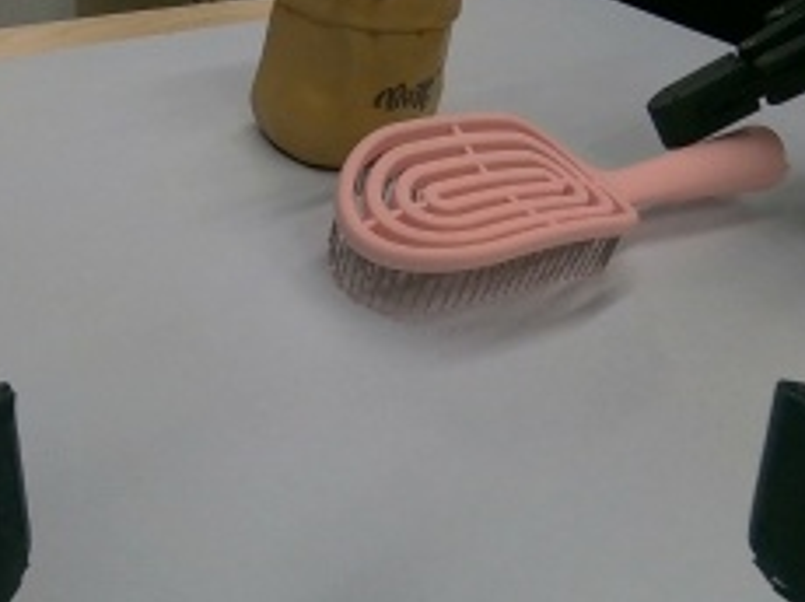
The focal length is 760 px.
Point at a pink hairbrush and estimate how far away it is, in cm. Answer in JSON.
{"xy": [481, 215], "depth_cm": 25.1}
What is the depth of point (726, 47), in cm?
56.3
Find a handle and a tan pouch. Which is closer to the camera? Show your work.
Handle: pixel (733, 162), depth ≈ 32.5 cm
Tan pouch: pixel (355, 40), depth ≈ 29.4 cm
Comparison: 29.4 < 32.5
Closer: tan pouch
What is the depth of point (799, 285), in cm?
31.0
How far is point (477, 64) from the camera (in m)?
0.47
